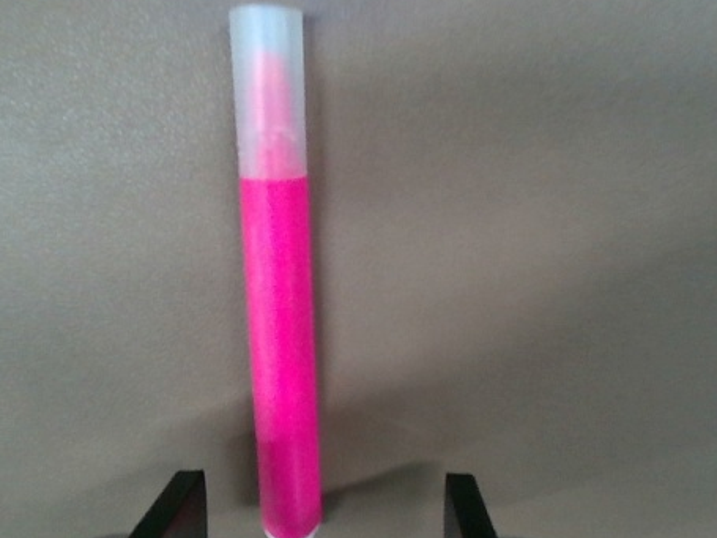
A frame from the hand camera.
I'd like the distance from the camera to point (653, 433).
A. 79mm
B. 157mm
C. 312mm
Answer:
B
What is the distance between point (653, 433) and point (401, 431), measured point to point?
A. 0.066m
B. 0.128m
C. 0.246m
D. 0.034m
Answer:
A
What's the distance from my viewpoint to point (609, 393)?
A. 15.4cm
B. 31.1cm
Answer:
A
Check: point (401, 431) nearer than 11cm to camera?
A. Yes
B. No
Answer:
B
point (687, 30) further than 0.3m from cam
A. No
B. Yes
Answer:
A
